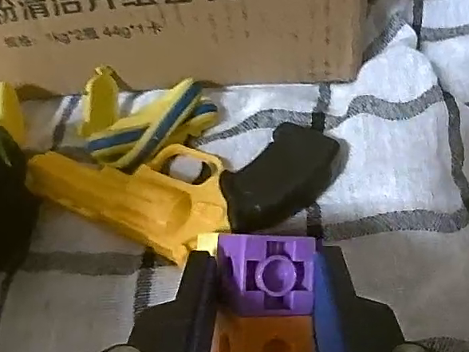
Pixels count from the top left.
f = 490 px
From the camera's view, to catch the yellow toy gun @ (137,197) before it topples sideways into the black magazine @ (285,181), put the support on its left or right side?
Right.
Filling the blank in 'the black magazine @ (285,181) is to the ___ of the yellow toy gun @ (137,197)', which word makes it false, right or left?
Left.
